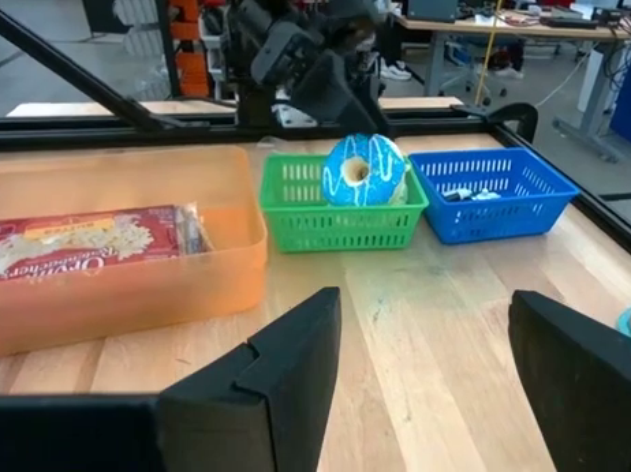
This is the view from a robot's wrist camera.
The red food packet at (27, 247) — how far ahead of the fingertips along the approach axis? 0.209 metres
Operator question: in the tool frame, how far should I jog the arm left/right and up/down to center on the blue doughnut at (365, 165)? 0.026 metres to the left, then 0.037 metres down
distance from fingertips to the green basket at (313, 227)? 0.308 metres
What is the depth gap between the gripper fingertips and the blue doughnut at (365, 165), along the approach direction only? 0.321 metres
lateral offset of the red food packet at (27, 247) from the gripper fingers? 0.280 metres to the left
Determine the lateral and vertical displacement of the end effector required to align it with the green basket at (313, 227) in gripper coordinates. 0.073 metres to the left, then 0.087 metres down
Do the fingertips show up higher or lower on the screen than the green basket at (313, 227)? lower
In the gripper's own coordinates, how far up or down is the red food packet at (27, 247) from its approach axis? 0.075 metres down
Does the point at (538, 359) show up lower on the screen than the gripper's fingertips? yes
